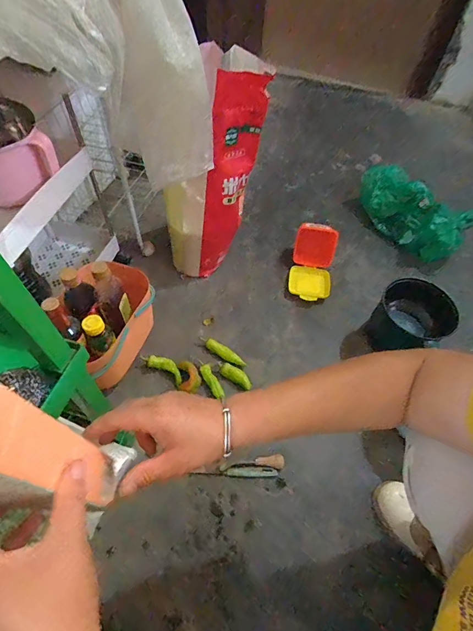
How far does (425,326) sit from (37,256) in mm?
1022

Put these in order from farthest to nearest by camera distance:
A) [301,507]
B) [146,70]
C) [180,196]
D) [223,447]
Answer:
[180,196] > [301,507] > [146,70] > [223,447]

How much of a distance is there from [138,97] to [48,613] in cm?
73.4

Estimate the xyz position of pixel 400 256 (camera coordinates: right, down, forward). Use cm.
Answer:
(47.6, -17.0, 100.8)

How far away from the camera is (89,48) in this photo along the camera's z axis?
17.15 inches

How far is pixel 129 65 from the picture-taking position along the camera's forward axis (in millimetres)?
607

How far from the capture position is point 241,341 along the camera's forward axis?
88.4 cm

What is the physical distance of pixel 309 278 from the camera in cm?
96.5

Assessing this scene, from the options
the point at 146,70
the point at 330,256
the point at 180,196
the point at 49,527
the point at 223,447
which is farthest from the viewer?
the point at 330,256

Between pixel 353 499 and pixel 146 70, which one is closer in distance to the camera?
pixel 146 70

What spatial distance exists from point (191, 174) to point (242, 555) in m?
0.750

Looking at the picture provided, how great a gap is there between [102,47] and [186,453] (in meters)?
0.542

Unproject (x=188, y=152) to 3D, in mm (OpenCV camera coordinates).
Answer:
(-99, -335, 714)

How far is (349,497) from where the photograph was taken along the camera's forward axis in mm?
673

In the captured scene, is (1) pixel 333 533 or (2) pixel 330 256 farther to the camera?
(2) pixel 330 256

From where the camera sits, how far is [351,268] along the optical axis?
1015 millimetres

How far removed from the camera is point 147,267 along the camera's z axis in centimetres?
102.5

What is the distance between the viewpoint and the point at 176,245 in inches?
37.27

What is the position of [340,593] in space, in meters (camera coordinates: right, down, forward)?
(0.178, 0.474, 0.593)

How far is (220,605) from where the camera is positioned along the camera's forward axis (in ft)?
1.935

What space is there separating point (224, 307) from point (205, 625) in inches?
25.16

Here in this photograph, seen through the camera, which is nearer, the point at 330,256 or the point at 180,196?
the point at 180,196

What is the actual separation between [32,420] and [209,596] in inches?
21.61
